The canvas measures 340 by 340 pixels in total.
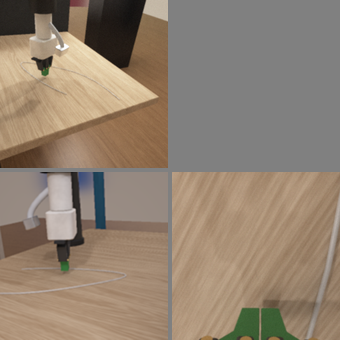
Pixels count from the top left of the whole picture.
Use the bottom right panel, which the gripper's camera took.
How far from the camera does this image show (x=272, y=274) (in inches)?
4.57

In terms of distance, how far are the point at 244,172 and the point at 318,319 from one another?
9.1cm

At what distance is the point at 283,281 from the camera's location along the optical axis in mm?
117

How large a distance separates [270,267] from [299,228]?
1.03 inches

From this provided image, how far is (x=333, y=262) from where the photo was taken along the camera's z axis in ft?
0.370

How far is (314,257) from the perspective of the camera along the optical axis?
112 millimetres

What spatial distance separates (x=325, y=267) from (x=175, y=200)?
87 millimetres

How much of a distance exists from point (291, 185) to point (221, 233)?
0.143ft

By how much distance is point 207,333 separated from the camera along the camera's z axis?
12.7cm

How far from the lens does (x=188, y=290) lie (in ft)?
0.396

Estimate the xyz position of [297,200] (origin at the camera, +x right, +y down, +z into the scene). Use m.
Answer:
(0.021, -0.028, 0.105)

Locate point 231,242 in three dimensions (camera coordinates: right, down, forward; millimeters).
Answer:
(-13, -7, 112)

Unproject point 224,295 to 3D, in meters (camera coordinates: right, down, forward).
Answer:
(-0.018, 0.023, 0.120)

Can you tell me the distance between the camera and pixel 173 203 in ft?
0.356

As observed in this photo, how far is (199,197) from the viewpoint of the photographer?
10.7 cm

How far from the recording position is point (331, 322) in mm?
122
